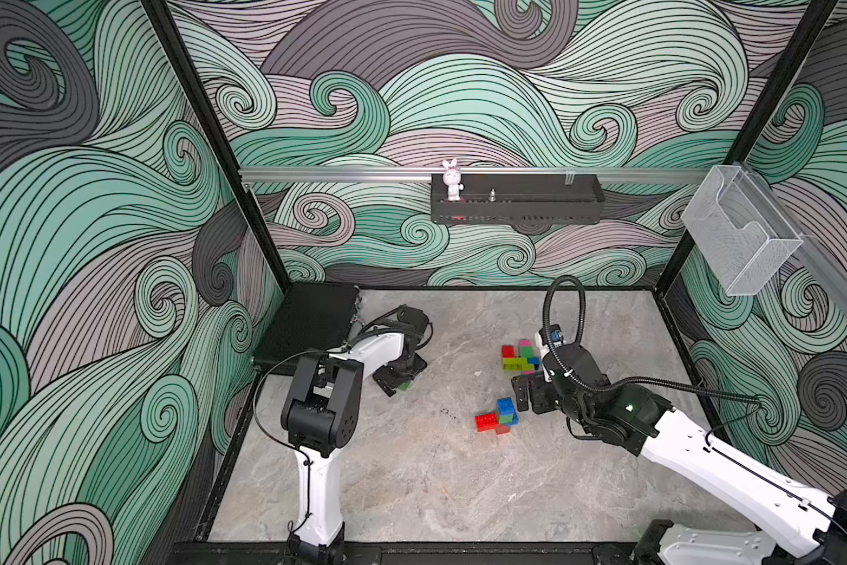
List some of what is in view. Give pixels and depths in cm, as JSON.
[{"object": "red long lego brick", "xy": [487, 421], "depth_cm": 88.6}, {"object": "blue lego brick", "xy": [505, 404], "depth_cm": 85.0}]
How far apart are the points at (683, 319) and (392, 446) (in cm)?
91.1
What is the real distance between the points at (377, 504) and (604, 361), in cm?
67.0
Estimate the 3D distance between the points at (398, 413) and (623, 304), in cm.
74.6
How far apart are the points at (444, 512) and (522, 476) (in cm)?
18.6
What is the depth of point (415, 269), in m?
1.225
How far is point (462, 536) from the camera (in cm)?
79.1
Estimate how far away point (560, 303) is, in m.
1.201
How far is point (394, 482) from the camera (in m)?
0.856
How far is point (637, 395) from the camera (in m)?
0.528
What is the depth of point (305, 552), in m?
0.644
